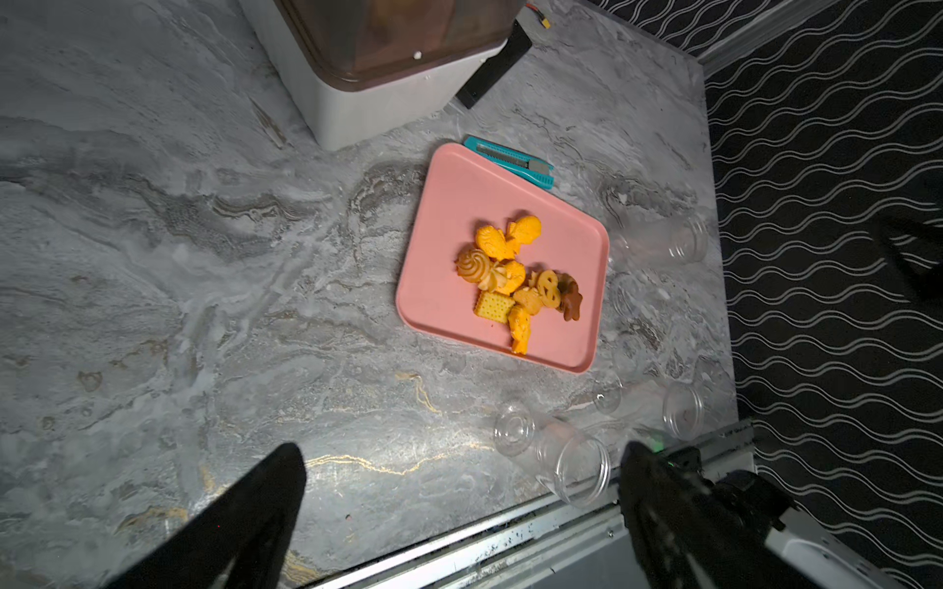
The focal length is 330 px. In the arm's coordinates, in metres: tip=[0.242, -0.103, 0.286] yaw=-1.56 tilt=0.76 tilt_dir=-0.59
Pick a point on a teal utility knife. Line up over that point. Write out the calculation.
Teal utility knife: at (532, 168)
Going straight down, the gripper lands at: (335, 367)
Offset right in the picture ≈ 0.245 m
Offset up in the picture ≈ 0.243 m
Picture right, in the arm's axes = (cos(yaw), sin(yaw)) = (cos(-1.56), sin(-1.56)) = (0.011, -1.000)
Picture up, in the arm's axes = (-sin(yaw), cos(yaw)) = (1.000, 0.011)
Move = offset right · picture right + offset up · picture up = 0.245 · (0.011, -1.000) + 0.243 · (1.000, 0.011) = (0.246, -0.242) m
Goal = tip + move = (0.242, -0.103) + (0.246, -0.242) = (0.488, -0.345) m
Distance to move = √(0.246² + (-0.242)²) = 0.345 m
Lined up already (within 0.02 m)? 0.345 ≥ 0.02, so no
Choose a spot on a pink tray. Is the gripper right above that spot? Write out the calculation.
Pink tray: at (473, 195)
Going straight down, the gripper lands at: (335, 367)
Offset right in the picture ≈ 0.155 m
Offset up in the picture ≈ 0.195 m
Picture right, in the arm's axes = (cos(yaw), sin(yaw)) = (cos(-1.56), sin(-1.56)) = (0.011, -1.000)
Picture up, in the arm's axes = (-sin(yaw), cos(yaw)) = (1.000, 0.011)
Move = offset right · picture right + offset up · picture up = 0.155 · (0.011, -1.000) + 0.195 · (1.000, 0.011) = (0.197, -0.153) m
Goal = tip + move = (0.242, -0.103) + (0.197, -0.153) = (0.439, -0.256) m
Distance to move = √(0.197² + (-0.153)²) = 0.249 m
Lined up (within 0.02 m)? 0.249 ≥ 0.02, so no
